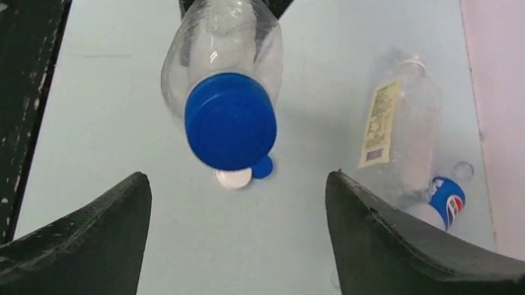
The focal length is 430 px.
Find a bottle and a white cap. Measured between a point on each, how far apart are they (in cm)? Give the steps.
Bottle: at (221, 68), depth ≈ 15.3 cm
White cap: at (233, 183), depth ≈ 47.7 cm
Difference across the image ≈ 8.2 cm
Depth difference = 47.7 - 15.3 = 32.4 cm
Total distance = √(difference across the image² + depth difference²) = √(8.2² + 32.4²) = 33.4 cm
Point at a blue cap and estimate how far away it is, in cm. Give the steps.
Position in the image: (230, 115)
Opposite edges: (230, 73), (230, 170)
Size in pixels = 170 - 73 = 97 px
Real size ≈ 3.1 cm
Depth = focal length · real size / size in pixels = 430 · 3.1 / 97 = 13.7 cm
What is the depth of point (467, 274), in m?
0.06
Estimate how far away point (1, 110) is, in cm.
38.7
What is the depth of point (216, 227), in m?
0.46
